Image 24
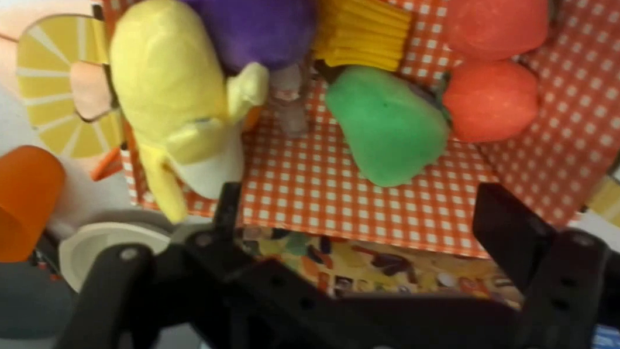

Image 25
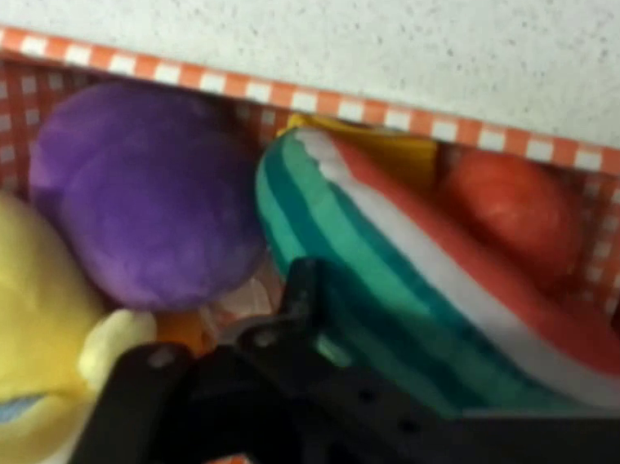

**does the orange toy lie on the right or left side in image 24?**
left

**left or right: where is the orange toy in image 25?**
right

